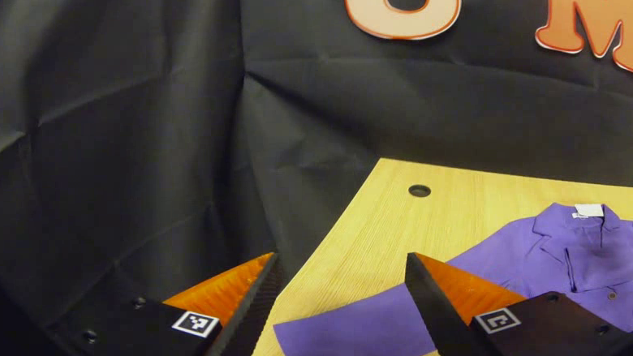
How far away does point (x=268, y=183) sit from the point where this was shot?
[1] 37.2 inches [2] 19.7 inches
1
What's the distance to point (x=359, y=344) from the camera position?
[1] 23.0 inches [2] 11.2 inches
2
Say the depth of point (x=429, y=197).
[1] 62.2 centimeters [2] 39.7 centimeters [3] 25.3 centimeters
1
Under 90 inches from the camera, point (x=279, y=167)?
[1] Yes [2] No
1
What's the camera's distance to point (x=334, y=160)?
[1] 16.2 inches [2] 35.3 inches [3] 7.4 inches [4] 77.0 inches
2
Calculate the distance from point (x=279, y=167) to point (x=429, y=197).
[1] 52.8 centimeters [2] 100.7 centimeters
1
